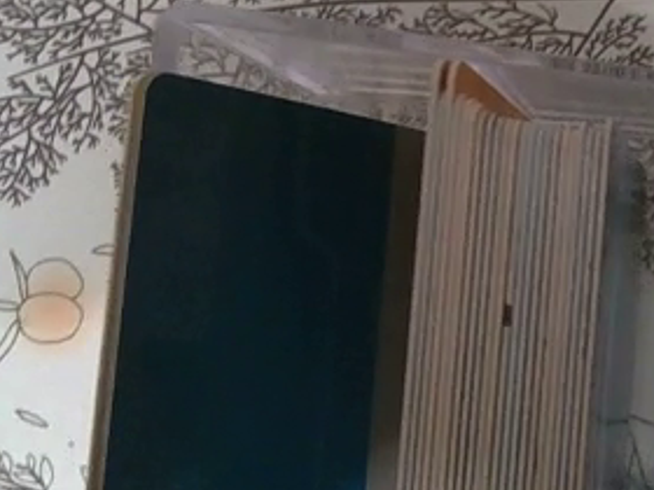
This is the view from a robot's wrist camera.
[INFO] camera range to the spot at (650, 332): 163mm.
[INFO] the spot at (19, 446) camera range: 169mm.
[INFO] estimated depth of the spot at (554, 66): 165mm.
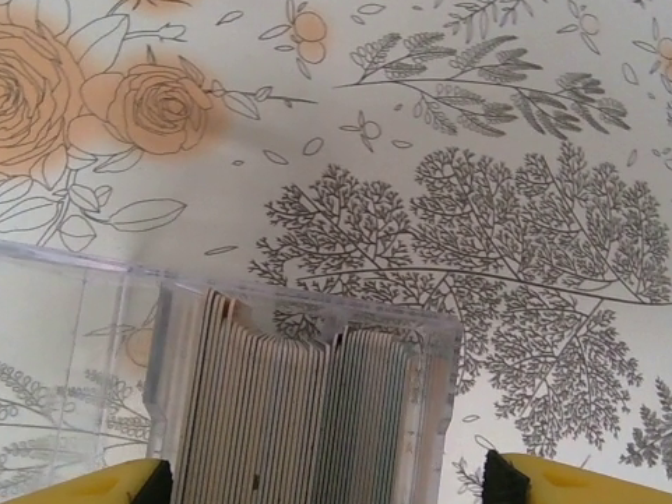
[INFO] camera range to the spot at (435, 300): 175mm.
[INFO] the spot at (579, 91) camera range: 200mm.
[INFO] estimated depth of the spot at (267, 288): 159mm.
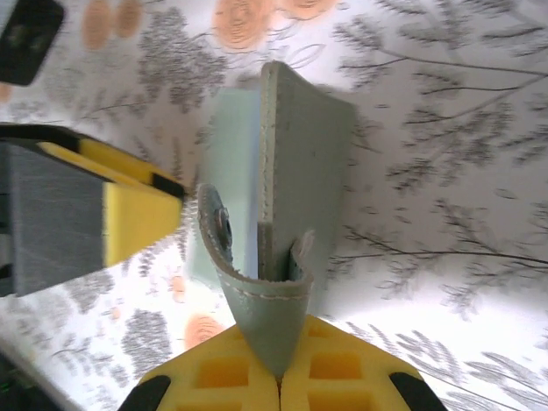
[INFO] camera range to the spot at (175, 260): 221mm.
[INFO] the spot at (402, 105) camera range: 141mm.
[INFO] estimated depth of the spot at (131, 212): 138mm.
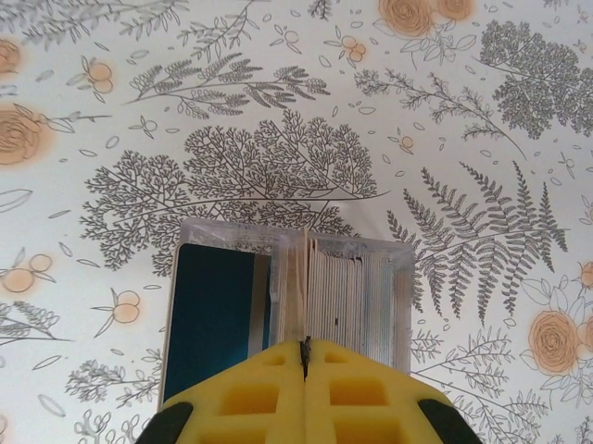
[INFO] camera range to the spot at (346, 371): 73mm.
[INFO] the spot at (55, 54) camera range: 178mm.
[INFO] estimated depth of the spot at (539, 22): 271mm.
